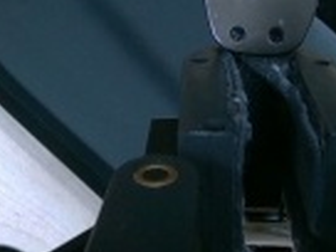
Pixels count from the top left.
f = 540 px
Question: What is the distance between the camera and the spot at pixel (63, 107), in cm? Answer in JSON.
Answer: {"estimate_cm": 29}

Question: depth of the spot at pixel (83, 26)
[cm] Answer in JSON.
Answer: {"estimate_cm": 29}

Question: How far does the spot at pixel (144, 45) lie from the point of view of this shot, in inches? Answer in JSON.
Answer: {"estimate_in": 11}

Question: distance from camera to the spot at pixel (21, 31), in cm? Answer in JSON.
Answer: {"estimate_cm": 29}

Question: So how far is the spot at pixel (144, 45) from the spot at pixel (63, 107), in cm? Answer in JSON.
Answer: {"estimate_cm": 5}

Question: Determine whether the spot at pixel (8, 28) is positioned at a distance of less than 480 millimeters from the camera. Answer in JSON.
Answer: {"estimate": true}

